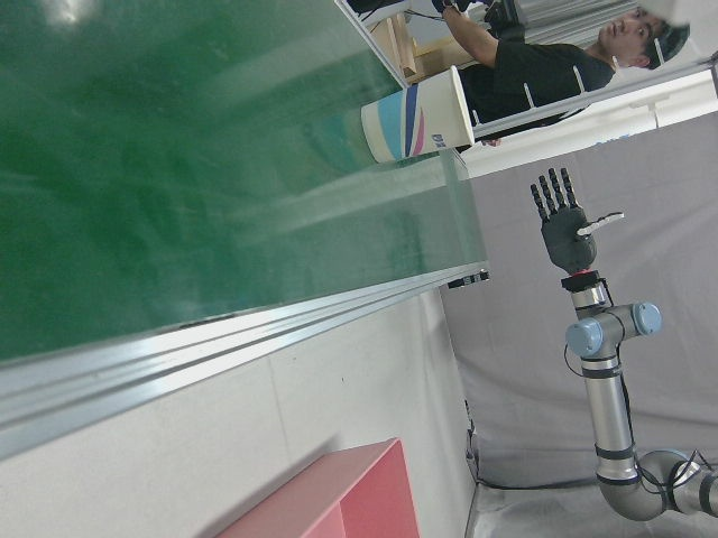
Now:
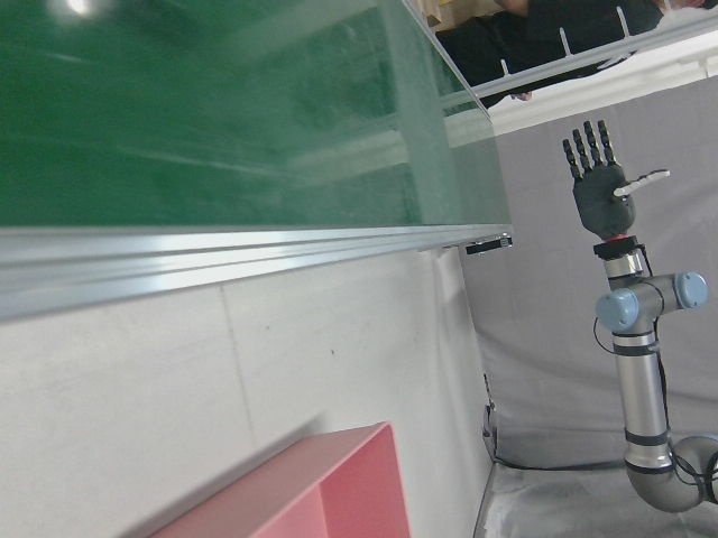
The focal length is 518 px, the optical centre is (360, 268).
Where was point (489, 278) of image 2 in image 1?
[467, 309]
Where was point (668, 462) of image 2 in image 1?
[634, 474]
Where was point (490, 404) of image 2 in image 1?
[471, 427]
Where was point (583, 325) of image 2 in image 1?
[554, 351]
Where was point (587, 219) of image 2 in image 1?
[554, 255]
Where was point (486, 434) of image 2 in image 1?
[469, 456]
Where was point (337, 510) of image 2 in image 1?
[354, 518]
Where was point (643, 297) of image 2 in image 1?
[606, 325]
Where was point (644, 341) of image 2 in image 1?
[609, 364]
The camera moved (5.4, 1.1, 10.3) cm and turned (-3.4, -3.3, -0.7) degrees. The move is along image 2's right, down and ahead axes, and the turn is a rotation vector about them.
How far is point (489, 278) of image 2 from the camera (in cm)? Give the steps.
Same point in image 1: (467, 309)
Lens distortion: small
With the camera's turn undone = (467, 309) rotated by (3.4, 3.3, 0.7) degrees = (498, 280)
Shift in x = 498 - 489 = 9 px, too small to triangulate
Depth by eye ≈ 156.1 cm
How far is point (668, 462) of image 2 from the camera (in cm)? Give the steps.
Same point in image 1: (634, 474)
Lens distortion: small
With the camera's turn undone = (634, 474) rotated by (3.4, 3.3, 0.7) degrees = (664, 449)
Shift in y = 449 - 462 = -13 px
Pixels from centre = 449 - 268 = 181 px
Depth = (focal length · move down - pixels from centre · move ahead) / shift = (518 · 1.1 - 181 · 10.3) / (-13) = (569.8 - 1864.3) / (-13) = -1294.5 / (-13) = 99.6 cm
